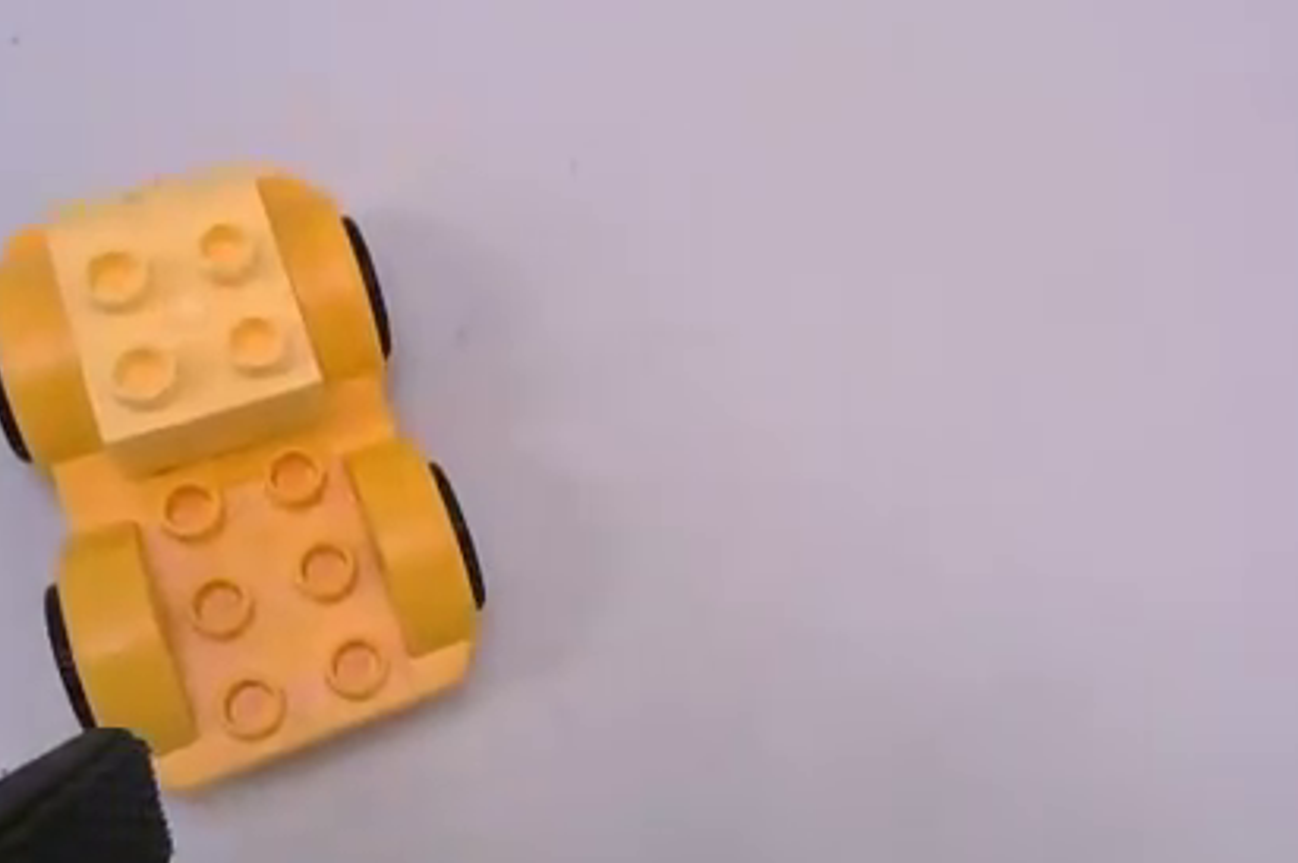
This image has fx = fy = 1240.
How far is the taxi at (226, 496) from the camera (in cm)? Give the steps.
True size: about 8.9 cm
Edges: (119, 196), (315, 741)
Size in pixels = sqrt((315 - 119)^2 + (741 - 196)^2) = 579 px
Distance from the camera = focal length * true size / size in pixels = 1240 * 8.9 / 579 = 19.1 cm
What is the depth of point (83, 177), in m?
0.228
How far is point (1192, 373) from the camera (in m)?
0.277
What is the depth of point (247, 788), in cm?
19.7
